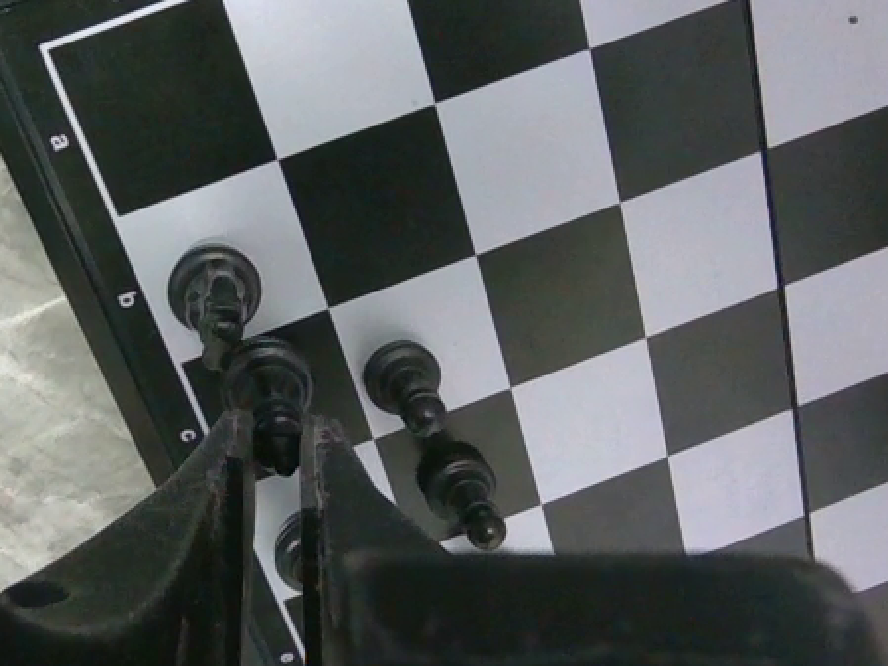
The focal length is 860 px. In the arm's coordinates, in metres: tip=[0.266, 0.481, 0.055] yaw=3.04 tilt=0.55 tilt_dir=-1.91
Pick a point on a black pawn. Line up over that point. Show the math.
Black pawn: pixel (216, 277)
Spot straight below the gripper: (273, 396)
Error right in the picture ≈ -0.010 m
Error up in the picture ≈ 0.024 m
Picture right, in the arm's axes = (cos(yaw), sin(yaw)) = (cos(3.04), sin(3.04)) = (-0.995, 0.101)
Picture up, in the arm's axes = (-sin(yaw), cos(yaw)) = (-0.101, -0.995)
Move = error right × picture right + error up × picture up = -0.010 × (-0.995, 0.101) + 0.024 × (-0.101, -0.995) = (0.008, -0.025) m
New position = tip + move = (0.266, 0.481) + (0.008, -0.025) = (0.274, 0.456) m
Length of the move = √(0.008² + (-0.025)²) = 0.026 m
Already lined up (within 0.02 m)? 0.026 ≥ 0.02, so no
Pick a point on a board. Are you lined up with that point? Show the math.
Board: pixel (612, 125)
Spot straight below the gripper: (273, 396)
Error right in the picture ≈ 0.068 m
Error up in the picture ≈ 0.049 m
Picture right, in the arm's axes = (cos(yaw), sin(yaw)) = (cos(3.04), sin(3.04)) = (-0.995, 0.101)
Picture up, in the arm's axes = (-sin(yaw), cos(yaw)) = (-0.101, -0.995)
Move = error right × picture right + error up × picture up = 0.068 × (-0.995, 0.101) + 0.049 × (-0.101, -0.995) = (-0.073, -0.042) m
New position = tip + move = (0.266, 0.481) + (-0.073, -0.042) = (0.193, 0.439) m
Length of the move = √((-0.073)² + (-0.042)²) = 0.084 m
Lined up (within 0.02 m)? 0.084 ≥ 0.02, so no
